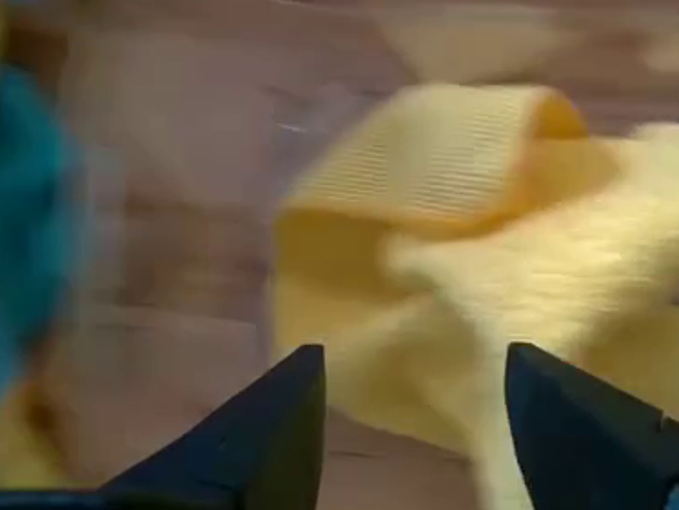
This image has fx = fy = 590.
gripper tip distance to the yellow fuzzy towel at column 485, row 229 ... 10 cm.
